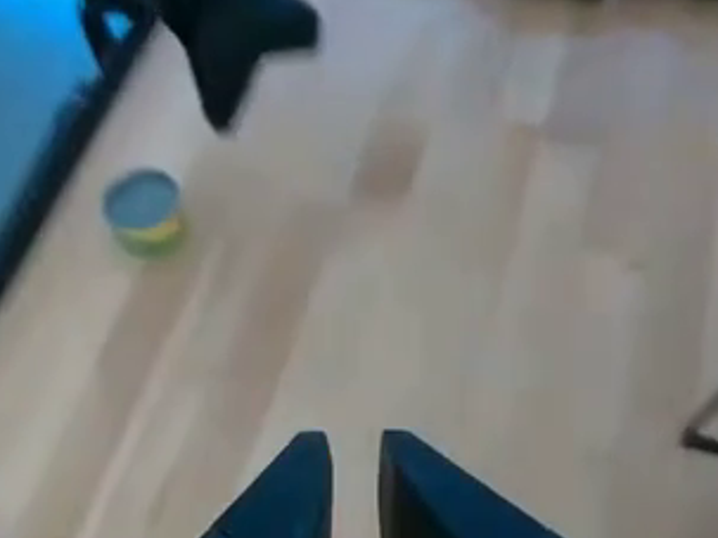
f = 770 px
Q: What is the distance between the camera and pixel (712, 406)? Answer in centimetres.
A: 52.5
Q: Let me know the depth of pixel (636, 164). Answer in centimetres.
A: 66.4
Q: How much is the distance from pixel (707, 48) to pixel (636, 164)? Answer in centimetres.
A: 15.6
Q: which of pixel (359, 8) and pixel (527, 451) does the camera see from farther away
A: pixel (359, 8)
